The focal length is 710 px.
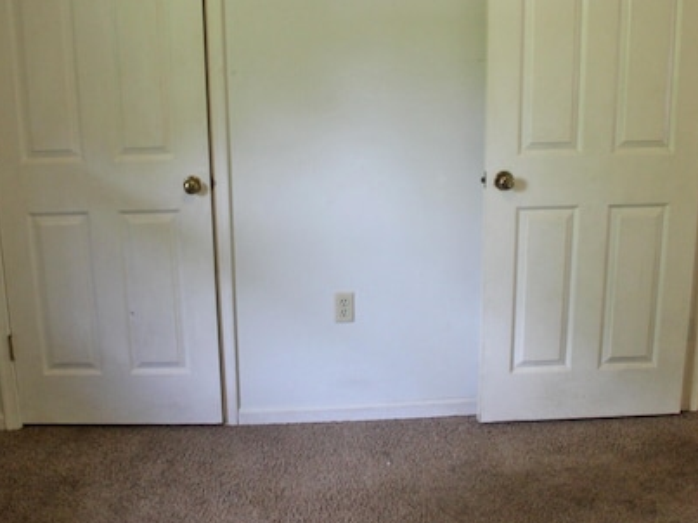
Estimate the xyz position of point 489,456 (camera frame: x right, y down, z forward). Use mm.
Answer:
(471, 659, 2510)

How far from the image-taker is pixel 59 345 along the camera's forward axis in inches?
101

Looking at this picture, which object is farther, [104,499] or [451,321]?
[451,321]

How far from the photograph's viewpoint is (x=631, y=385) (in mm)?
2730

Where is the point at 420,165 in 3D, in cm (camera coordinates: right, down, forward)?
(25, -34, 254)

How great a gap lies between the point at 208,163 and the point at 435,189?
808 mm

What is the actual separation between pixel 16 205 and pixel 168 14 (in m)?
0.86

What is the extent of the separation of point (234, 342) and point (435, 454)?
81 centimetres

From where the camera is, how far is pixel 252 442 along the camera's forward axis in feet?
8.46

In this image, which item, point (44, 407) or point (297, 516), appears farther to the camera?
point (44, 407)

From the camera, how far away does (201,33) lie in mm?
2327

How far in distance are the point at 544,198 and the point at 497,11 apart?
651mm

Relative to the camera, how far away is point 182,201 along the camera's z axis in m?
2.47

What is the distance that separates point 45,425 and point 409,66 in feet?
6.15

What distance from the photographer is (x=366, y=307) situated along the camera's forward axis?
265 centimetres

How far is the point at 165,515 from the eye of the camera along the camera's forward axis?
2.17 meters

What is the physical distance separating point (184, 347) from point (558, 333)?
1.36m

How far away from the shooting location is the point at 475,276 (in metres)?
2.66

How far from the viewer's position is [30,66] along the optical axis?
233 cm

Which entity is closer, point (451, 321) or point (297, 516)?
point (297, 516)

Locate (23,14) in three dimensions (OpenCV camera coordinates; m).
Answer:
(-1.09, -0.83, 2.28)
